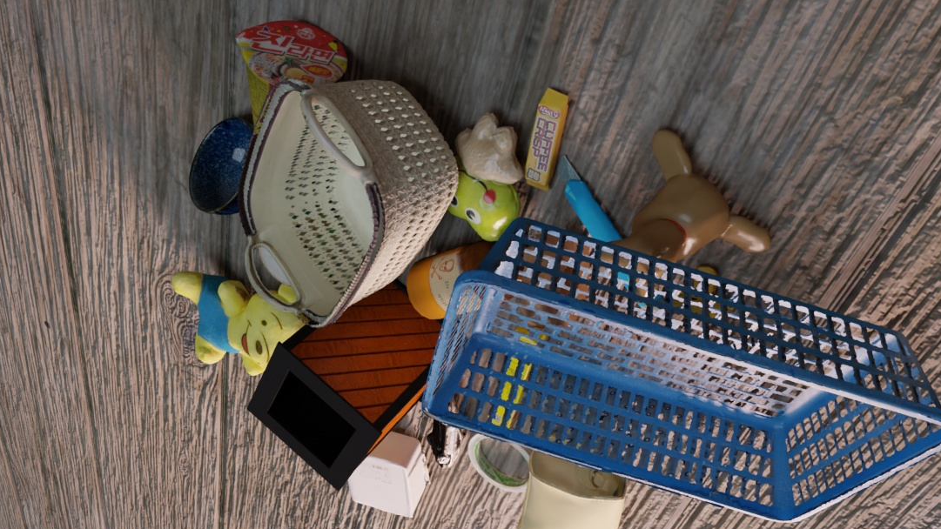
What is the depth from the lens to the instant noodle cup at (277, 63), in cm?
80.9
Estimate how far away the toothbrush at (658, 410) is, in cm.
81.3
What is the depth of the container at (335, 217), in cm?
77.6
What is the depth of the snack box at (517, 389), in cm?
87.3
